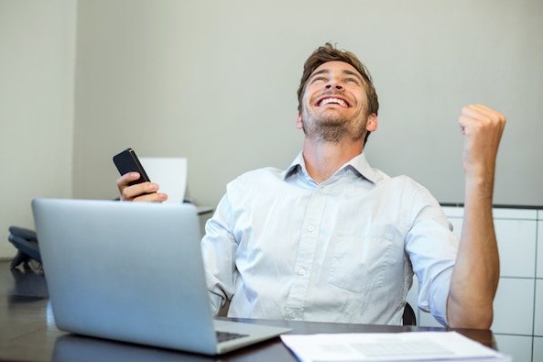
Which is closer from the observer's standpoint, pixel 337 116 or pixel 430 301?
pixel 430 301

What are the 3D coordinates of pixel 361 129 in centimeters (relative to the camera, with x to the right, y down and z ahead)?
(28, -16, 194)

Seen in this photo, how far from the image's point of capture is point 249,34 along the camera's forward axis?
3.21 m

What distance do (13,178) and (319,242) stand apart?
1.87 meters

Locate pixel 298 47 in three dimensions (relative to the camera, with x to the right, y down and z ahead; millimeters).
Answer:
(139, -675, 3161)

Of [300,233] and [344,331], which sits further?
[300,233]

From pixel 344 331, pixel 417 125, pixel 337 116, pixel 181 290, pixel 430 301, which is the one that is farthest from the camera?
pixel 417 125

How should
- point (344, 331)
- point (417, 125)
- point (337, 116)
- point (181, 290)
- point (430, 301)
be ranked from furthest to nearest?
point (417, 125) → point (337, 116) → point (430, 301) → point (344, 331) → point (181, 290)

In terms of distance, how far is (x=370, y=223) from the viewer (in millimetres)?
1670

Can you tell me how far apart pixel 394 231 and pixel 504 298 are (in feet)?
4.26

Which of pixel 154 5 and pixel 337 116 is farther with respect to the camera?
pixel 154 5

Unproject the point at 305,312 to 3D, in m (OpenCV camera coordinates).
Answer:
(0.09, 0.34, 1.61)

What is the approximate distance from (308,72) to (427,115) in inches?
42.5

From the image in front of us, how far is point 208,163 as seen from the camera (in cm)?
324

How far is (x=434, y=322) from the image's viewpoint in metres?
2.74

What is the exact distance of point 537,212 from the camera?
2695mm

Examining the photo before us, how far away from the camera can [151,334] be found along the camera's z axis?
3.04ft

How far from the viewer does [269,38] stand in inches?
126

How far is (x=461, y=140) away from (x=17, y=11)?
2189 mm

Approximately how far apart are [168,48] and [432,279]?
7.26 feet

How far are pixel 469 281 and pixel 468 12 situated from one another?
6.67 feet

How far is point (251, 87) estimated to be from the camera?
321cm

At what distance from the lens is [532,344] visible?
8.70ft
